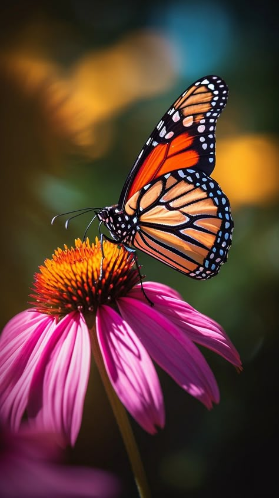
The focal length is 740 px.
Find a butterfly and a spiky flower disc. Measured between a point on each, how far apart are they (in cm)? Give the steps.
Butterfly: pixel (178, 188), depth ≈ 26.7 cm
Spiky flower disc: pixel (83, 278), depth ≈ 22.3 cm
Difference in the image plane ≈ 4.4 cm
Depth difference = 26.7 − 22.3 = 4.4 cm
Straight-line distance = √(difference in the image plane² + depth difference²) = √(4.4² + 4.4²) = 6.2 cm
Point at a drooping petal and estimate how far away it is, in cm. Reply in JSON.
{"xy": [62, 379], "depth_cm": 20.0}
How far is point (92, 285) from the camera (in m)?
0.223
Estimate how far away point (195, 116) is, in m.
0.261
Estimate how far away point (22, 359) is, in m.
0.215
